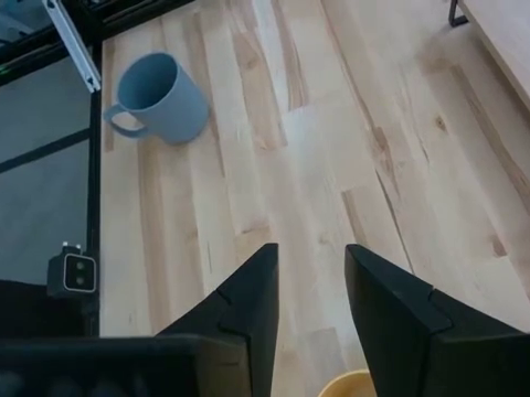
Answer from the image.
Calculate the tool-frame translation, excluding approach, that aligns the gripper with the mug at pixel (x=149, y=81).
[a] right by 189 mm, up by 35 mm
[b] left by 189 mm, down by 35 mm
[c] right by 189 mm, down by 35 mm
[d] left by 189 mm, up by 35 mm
[d] left by 189 mm, up by 35 mm
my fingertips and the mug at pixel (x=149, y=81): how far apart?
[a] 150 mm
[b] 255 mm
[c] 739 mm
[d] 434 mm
[d] 434 mm
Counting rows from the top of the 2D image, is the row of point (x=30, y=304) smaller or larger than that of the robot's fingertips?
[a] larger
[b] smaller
[a] larger
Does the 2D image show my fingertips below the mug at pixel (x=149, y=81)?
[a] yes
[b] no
[a] yes
